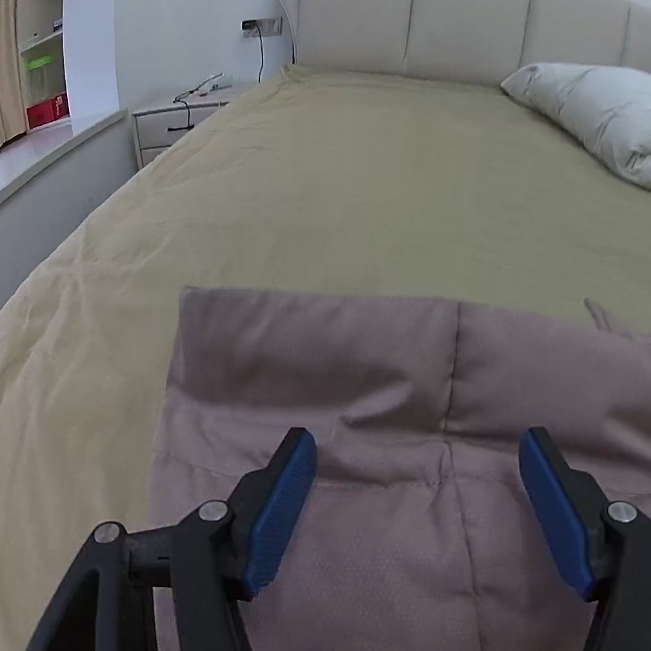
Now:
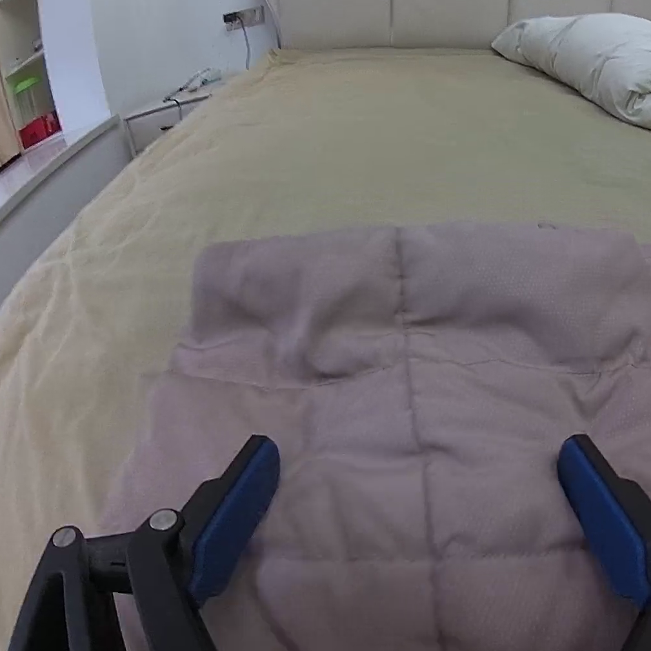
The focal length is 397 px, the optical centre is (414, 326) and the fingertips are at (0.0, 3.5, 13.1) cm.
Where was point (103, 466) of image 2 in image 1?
[125, 491]
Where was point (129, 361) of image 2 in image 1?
[149, 395]
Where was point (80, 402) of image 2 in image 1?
[98, 426]
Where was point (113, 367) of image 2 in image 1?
[132, 397]
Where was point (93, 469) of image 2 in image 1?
[114, 493]
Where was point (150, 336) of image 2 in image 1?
[170, 370]
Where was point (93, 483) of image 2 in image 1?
[115, 506]
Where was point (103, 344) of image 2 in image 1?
[121, 372]
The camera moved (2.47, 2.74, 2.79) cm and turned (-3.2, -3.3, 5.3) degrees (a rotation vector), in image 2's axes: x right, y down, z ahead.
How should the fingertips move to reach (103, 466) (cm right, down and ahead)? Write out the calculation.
Match in image 1: (125, 491)
Lens distortion: too large to triangulate
Depth by eye ≈ 16.8 cm
Right of the camera ≈ -18.3 cm
Down from the camera ≈ 8.2 cm
From the fingertips = (right, down, depth) - fingertips = (-18.3, 8.2, 16.8) - (0.0, 3.5, 13.1) = (-18.3, 4.7, 3.7) cm
Between the fingers? no
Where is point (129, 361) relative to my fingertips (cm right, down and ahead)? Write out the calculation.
Match in image 1: (149, 395)
Lens distortion: too large to triangulate
Depth by eye ≈ 22.3 cm
Right of the camera ≈ -19.9 cm
Down from the camera ≈ 2.4 cm
From the fingertips = (right, down, depth) - fingertips = (-19.9, 2.4, 22.3) - (0.0, 3.5, 13.1) = (-19.9, -1.1, 9.2) cm
Between the fingers? no
